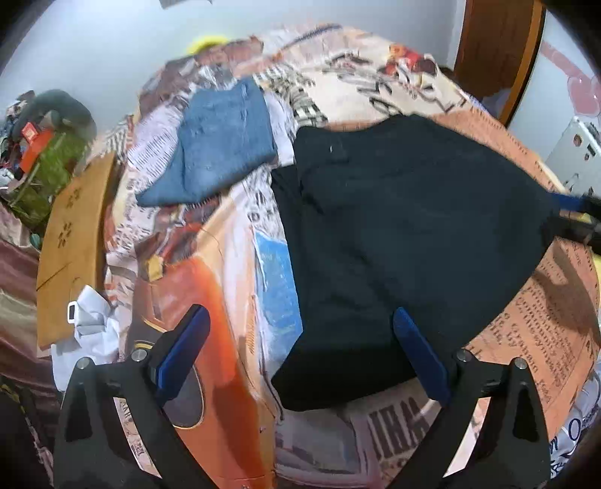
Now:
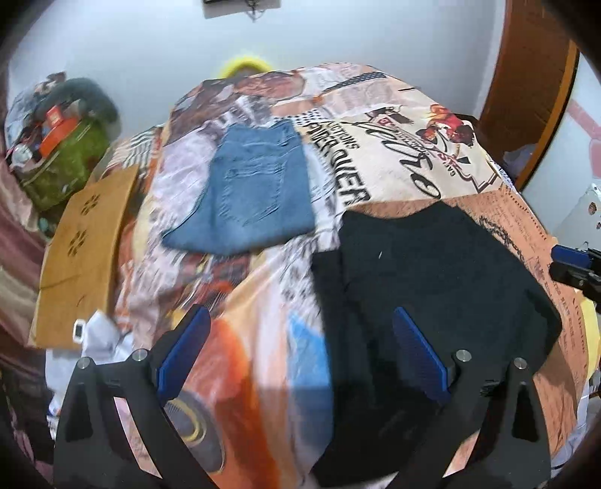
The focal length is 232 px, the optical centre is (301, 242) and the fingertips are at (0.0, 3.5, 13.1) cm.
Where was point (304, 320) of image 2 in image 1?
[270, 234]
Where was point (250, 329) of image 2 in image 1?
[220, 257]
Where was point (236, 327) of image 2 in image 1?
[208, 261]
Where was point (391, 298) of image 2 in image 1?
[349, 191]
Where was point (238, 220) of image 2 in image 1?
[206, 167]
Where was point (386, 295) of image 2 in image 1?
[343, 188]
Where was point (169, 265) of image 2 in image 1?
[145, 220]
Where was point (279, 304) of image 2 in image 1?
[245, 226]
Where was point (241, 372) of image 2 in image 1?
[215, 304]
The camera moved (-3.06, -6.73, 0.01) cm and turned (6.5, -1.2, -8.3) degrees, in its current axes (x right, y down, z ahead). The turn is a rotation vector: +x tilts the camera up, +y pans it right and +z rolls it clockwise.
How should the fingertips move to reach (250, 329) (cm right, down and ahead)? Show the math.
Same point in image 1: (220, 257)
Lens distortion: too large to triangulate
Depth ≈ 25.1 cm
Right of the camera ≈ -5.9 cm
Down from the camera ≈ 10.1 cm
Offset = (right, down, depth) − fingertips = (-5.9, 10.1, 25.1) − (0.0, 3.5, 13.1) = (-5.9, 6.6, 12.0) cm
Between the fingers? no
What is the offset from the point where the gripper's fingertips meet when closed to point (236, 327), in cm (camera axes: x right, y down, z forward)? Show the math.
Same point in image 1: (208, 261)
Lens distortion: too large to triangulate
Depth ≈ 26.1 cm
Right of the camera ≈ -8.0 cm
Down from the camera ≈ 10.4 cm
Offset = (right, down, depth) − fingertips = (-8.0, 10.4, 26.1) − (0.0, 3.5, 13.1) = (-8.0, 6.9, 13.0) cm
Between the fingers? no
